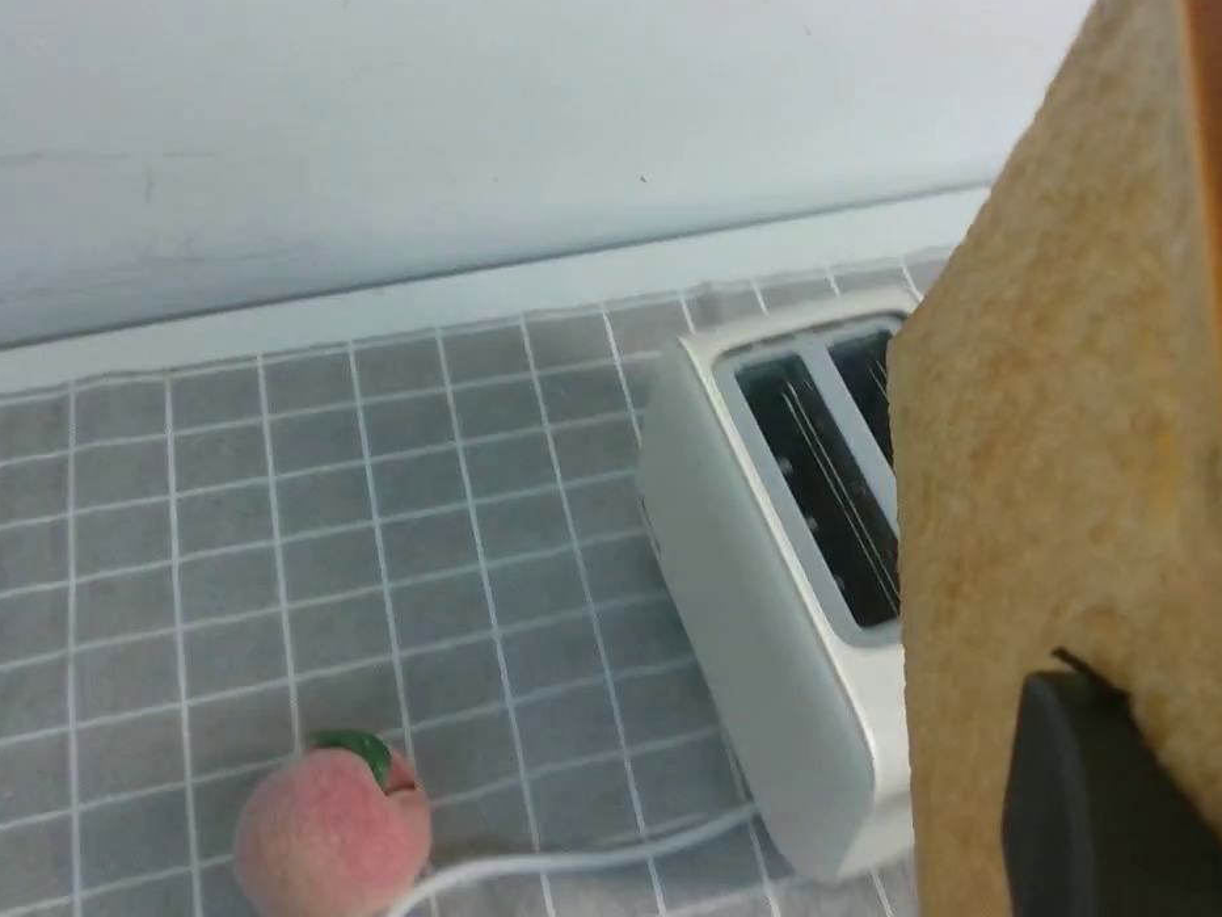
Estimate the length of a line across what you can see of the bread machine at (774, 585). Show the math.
True size: about 22.5 cm
Opposite edges: (773, 842), (776, 310)
Apparent size = sqrt((776 - 773)^2 + (842 - 310)^2) = 532 px
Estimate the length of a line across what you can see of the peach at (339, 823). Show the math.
True size: about 7.5 cm
Opposite edges: (237, 823), (430, 823)
Apparent size = 430 - 237 = 193 px
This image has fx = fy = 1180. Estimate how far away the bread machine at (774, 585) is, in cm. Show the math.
Depth = focal length * true size / apparent size = 1180 * 22.5 / 532 = 49.9 cm
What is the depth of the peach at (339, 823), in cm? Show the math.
Depth = focal length * true size / apparent size = 1180 * 7.5 / 193 = 45.9 cm
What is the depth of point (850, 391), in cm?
48.1
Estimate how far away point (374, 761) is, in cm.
48.6
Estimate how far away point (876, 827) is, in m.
0.422
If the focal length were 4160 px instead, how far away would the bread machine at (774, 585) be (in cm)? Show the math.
Depth = focal length * true size / apparent size = 4160 * 22.5 / 532 = 175.9 cm
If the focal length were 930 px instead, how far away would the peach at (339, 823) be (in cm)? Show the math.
Depth = focal length * true size / apparent size = 930 * 7.5 / 193 = 36.1 cm
